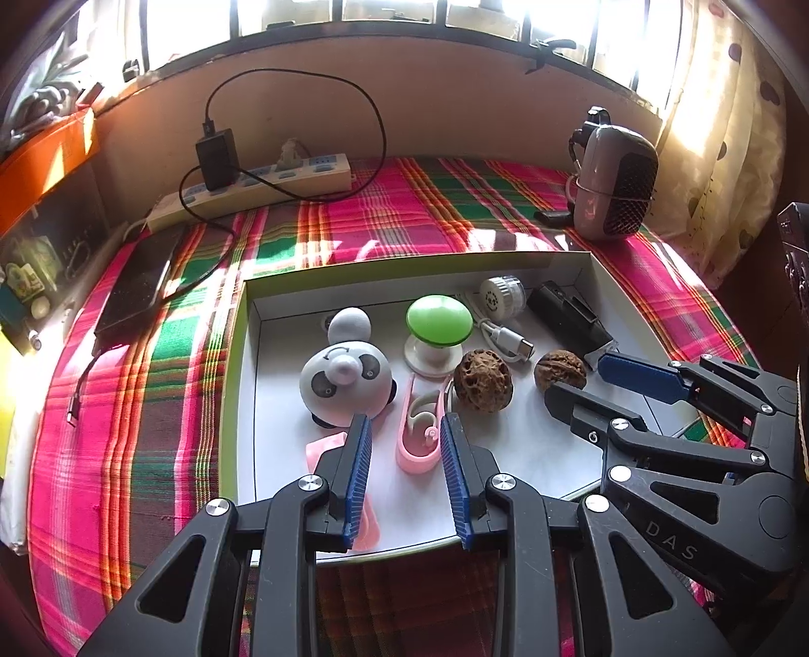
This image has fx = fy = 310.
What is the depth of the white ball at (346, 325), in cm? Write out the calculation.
Physical span ≈ 2.2 cm
Edges: (329, 327), (370, 323)
Span in the image = √((370 - 329)² + (327 - 323)²) = 41 px
Distance from the camera = focal length · physical span / span in the image = 310 · 2.2 / 41 = 16.6 cm
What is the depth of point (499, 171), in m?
0.40
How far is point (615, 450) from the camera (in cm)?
8.8
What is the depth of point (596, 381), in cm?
16.9
